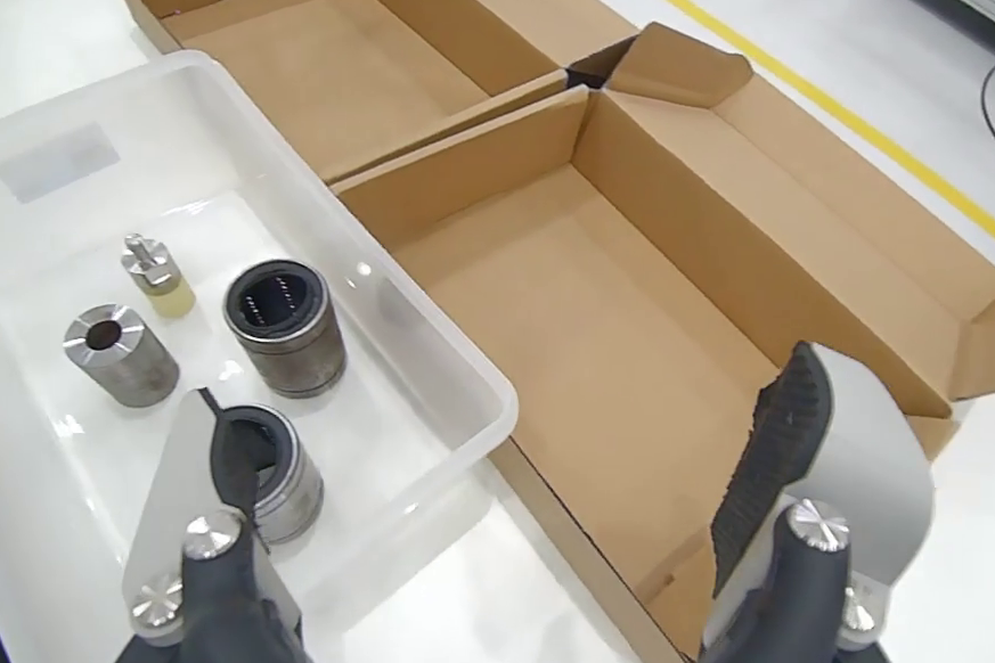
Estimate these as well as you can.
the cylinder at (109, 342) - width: 4.0 cm.
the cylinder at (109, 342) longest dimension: 6.0 cm.
